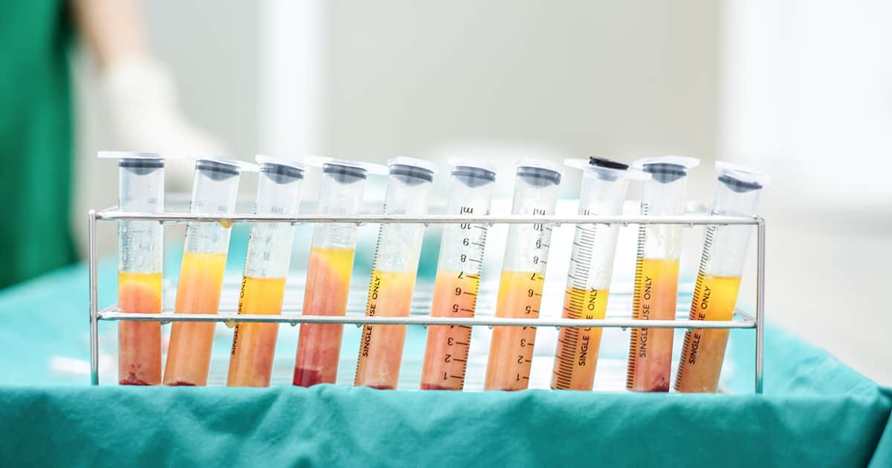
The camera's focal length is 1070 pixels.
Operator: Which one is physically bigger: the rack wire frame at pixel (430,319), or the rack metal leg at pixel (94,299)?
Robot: rack wire frame
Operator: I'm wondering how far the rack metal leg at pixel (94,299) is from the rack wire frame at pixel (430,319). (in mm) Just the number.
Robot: 122
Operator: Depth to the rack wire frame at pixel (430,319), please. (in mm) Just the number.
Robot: 377
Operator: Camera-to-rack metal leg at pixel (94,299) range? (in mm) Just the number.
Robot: 384
